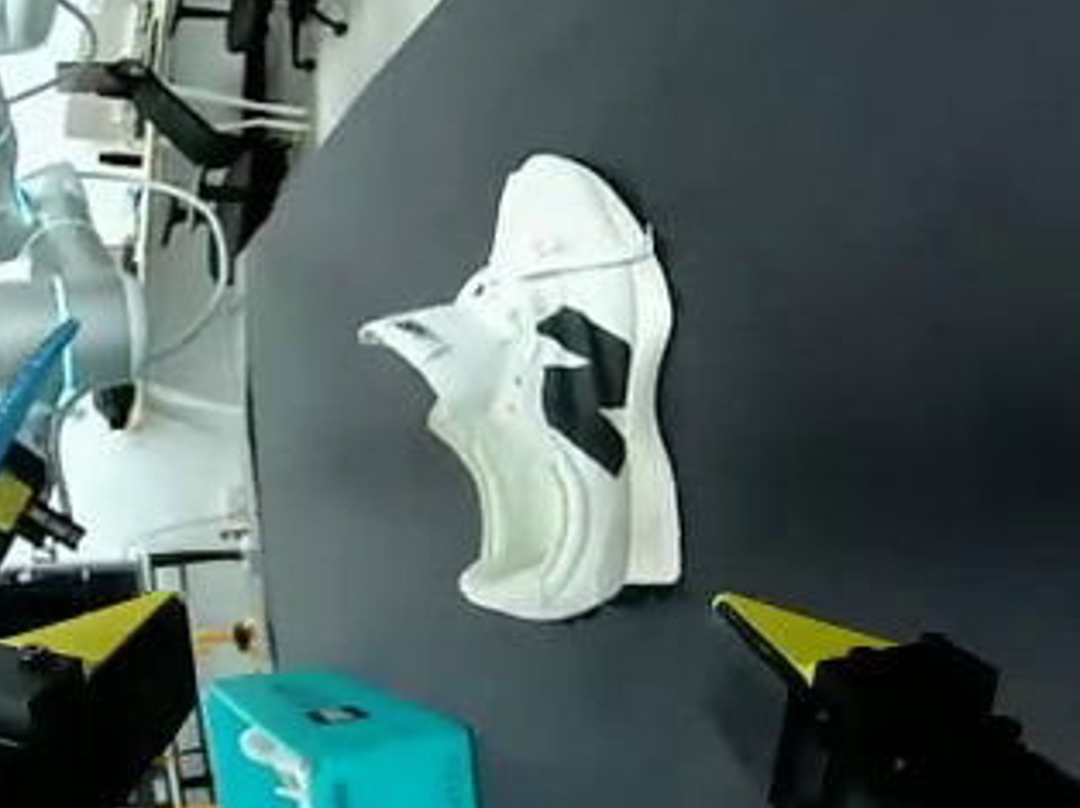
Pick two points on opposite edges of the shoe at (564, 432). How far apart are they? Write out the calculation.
Actual span ≈ 21.5 cm
Edges: (492, 252), (625, 584)
Apparent span = √((625 − 492)² + (584 − 252)²) = 358 px
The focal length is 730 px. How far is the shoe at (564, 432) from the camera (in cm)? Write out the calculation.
Distance = focal length × actual span ÷ apparent span = 730 × 21.5 ÷ 358 = 43.8 cm
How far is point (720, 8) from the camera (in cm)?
38.8
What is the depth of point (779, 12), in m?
0.353
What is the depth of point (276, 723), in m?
0.613
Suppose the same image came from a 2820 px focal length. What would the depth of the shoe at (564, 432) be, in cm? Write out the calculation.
Distance = focal length × actual span ÷ apparent span = 2820 × 21.5 ÷ 358 = 169.4 cm
